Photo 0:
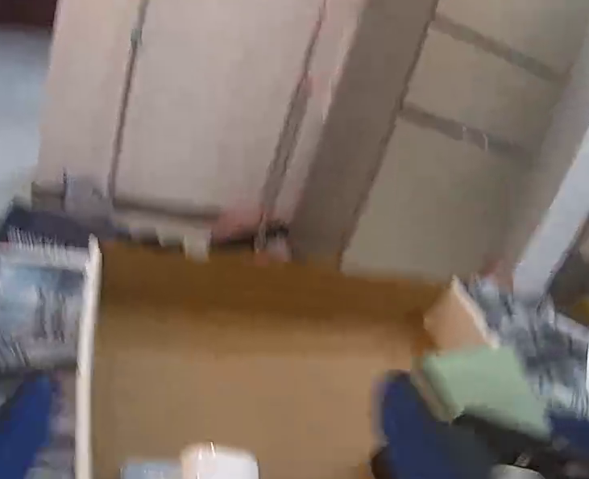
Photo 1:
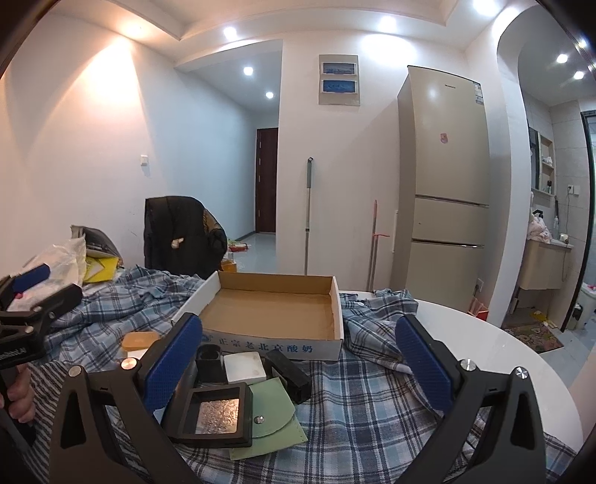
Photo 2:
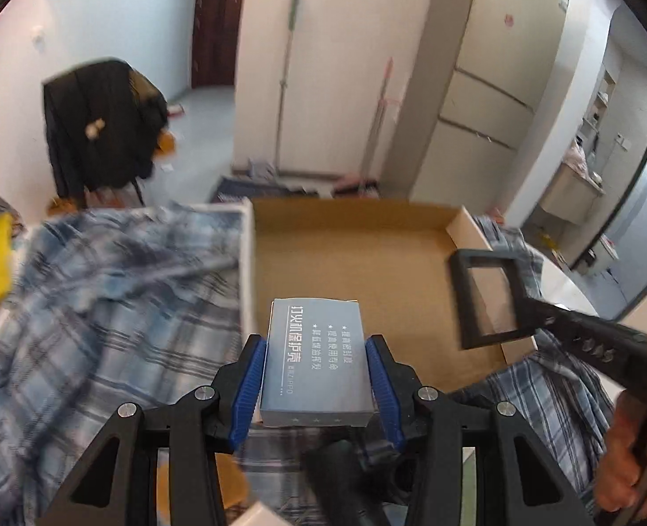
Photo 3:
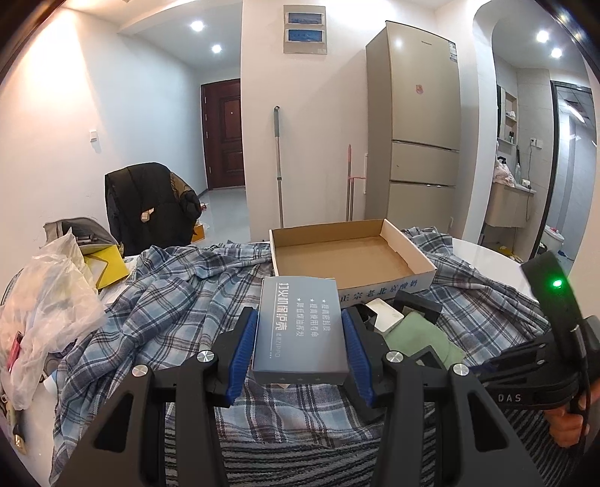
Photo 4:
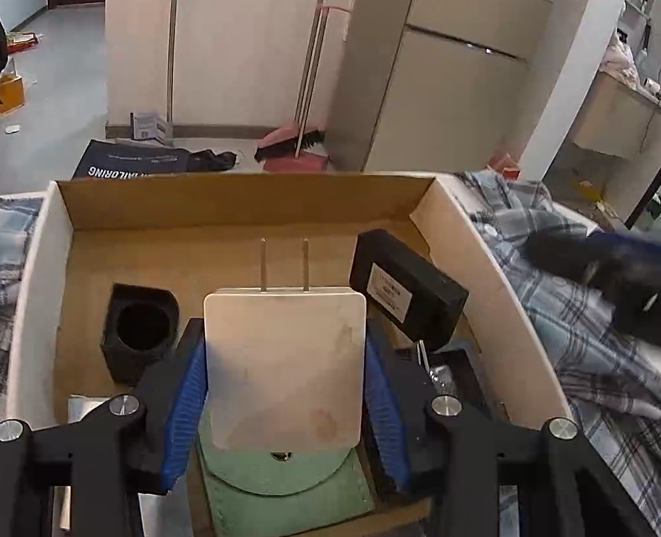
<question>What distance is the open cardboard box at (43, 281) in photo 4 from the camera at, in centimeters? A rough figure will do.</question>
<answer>Close to 15 cm.</answer>
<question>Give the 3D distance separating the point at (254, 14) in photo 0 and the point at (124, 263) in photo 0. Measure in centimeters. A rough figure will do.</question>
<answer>That's roughly 139 cm.</answer>
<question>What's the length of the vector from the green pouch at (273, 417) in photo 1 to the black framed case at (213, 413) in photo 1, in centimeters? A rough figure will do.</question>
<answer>Approximately 6 cm.</answer>
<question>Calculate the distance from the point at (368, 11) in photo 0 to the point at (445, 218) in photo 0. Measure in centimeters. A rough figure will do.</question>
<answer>That's roughly 69 cm.</answer>
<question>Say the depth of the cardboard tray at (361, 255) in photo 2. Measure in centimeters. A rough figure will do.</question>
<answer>About 27 cm.</answer>
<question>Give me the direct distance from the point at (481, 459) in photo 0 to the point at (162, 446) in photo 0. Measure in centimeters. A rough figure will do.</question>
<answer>17 cm</answer>
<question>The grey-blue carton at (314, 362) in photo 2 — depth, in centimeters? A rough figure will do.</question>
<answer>Depth: 10 cm.</answer>
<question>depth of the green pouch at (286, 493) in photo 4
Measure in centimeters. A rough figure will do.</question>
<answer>The camera is 15 cm from the green pouch at (286, 493) in photo 4.</answer>
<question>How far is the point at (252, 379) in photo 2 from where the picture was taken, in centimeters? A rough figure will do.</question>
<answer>8 cm, roughly.</answer>
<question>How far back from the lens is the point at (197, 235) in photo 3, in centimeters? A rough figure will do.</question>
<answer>Close to 218 cm.</answer>
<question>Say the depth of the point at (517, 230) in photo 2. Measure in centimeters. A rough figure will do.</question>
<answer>35 cm.</answer>
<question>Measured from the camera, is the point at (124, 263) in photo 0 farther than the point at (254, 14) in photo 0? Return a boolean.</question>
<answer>false</answer>
